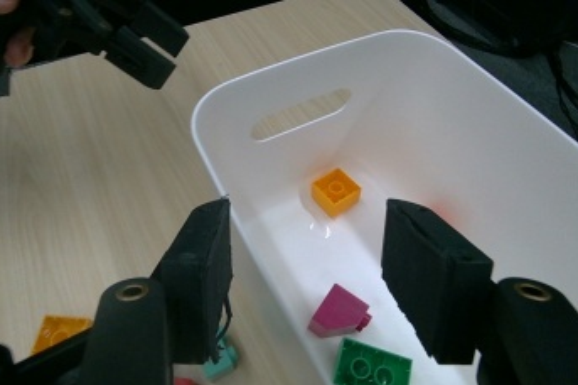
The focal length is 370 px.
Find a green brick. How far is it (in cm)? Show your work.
Position in the image: (373, 370)
Opposite edges: (338, 361), (408, 384)
Size in pixels = sqrt((408 - 338)^2 + (384 - 361)^2) = 74 px
Real size: about 4.7 cm
Depth = focal length * real size / size in pixels = 370 * 4.7 / 74 = 23.5 cm
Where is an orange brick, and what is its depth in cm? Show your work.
Position in the image: (334, 191)
Opposite edges: (320, 177), (350, 207)
Size in pixels = sqrt((350 - 320)^2 + (207 - 177)^2) = 42 px
Real size: about 3.7 cm
Depth = focal length * real size / size in pixels = 370 * 3.7 / 42 = 32.6 cm
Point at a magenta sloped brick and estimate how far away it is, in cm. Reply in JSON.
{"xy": [341, 311], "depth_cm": 25.3}
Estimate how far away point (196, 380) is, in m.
0.26
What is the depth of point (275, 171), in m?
0.30
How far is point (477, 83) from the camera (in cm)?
22.8
